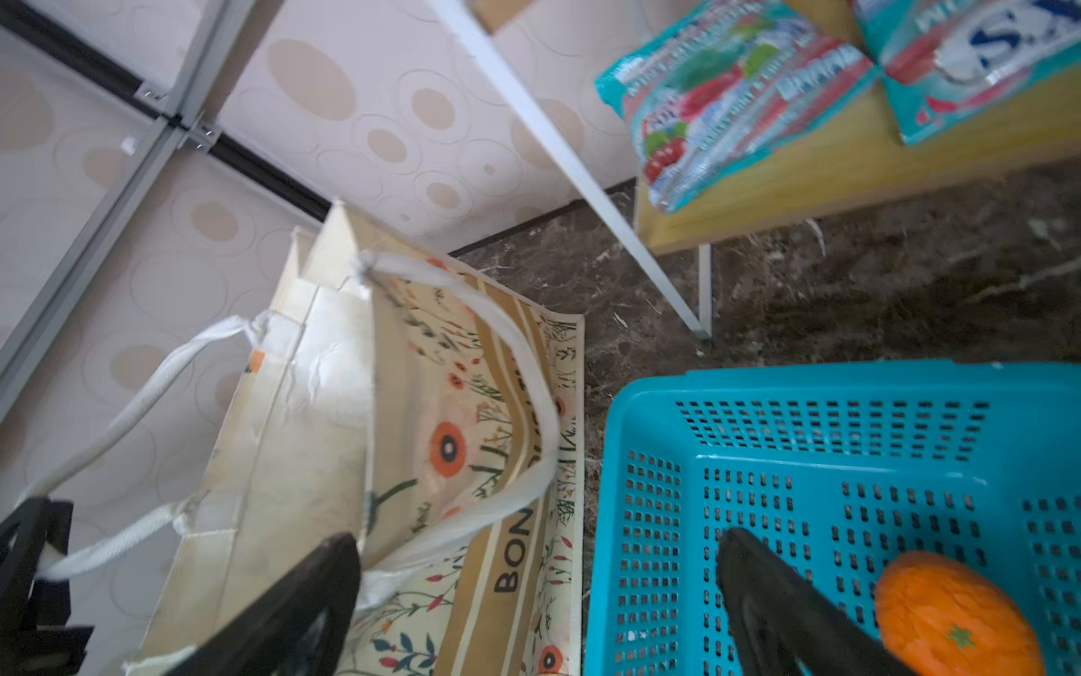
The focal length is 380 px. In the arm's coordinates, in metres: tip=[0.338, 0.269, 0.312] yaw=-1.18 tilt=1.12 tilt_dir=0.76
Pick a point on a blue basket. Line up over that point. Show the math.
Blue basket: at (820, 386)
Going straight down, the gripper lands at: (759, 563)
Gap right in the picture: about 0.076 m
Gap up in the picture: about 0.088 m
Picture right, in the arm's axes = (cos(yaw), sin(yaw)) = (cos(-1.18), sin(-1.18)) = (0.381, -0.925)
Picture up, in the arm's axes = (-sin(yaw), cos(yaw)) = (0.925, 0.381)
Move = gap right * picture right + gap up * picture up = 0.076 * (0.381, -0.925) + 0.088 * (0.925, 0.381) = (0.110, -0.037) m
New position = tip + move = (0.338, 0.269) + (0.110, -0.037) = (0.448, 0.232) m
Length of the move = sqrt(0.110^2 + (-0.037)^2) = 0.116 m
Lined up before the move (within 0.02 m)? 0.116 >= 0.02, so no
